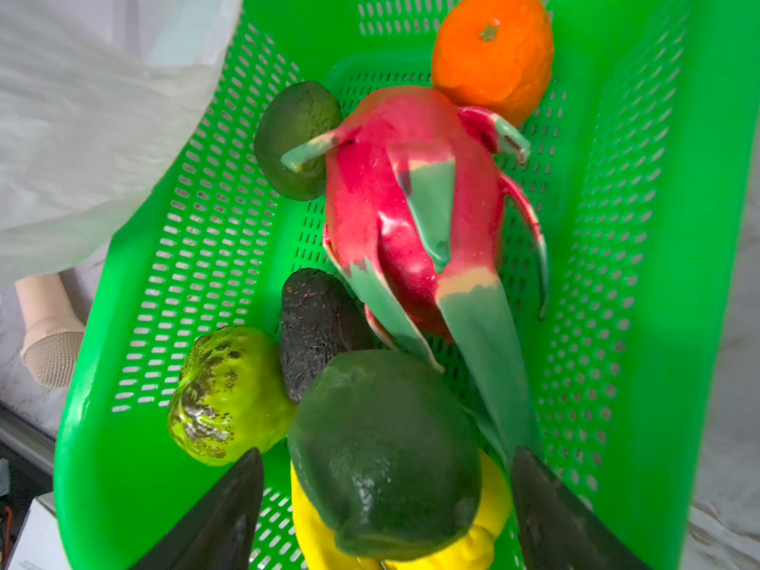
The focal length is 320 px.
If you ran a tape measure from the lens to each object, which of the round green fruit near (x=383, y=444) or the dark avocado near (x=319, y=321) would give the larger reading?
the dark avocado
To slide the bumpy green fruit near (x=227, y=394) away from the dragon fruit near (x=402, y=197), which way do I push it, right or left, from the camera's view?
left
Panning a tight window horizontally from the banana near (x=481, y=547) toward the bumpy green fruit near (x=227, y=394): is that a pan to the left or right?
left
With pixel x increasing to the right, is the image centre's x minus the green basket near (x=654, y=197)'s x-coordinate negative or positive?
negative
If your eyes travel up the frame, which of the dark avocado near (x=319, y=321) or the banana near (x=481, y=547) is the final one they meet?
the dark avocado
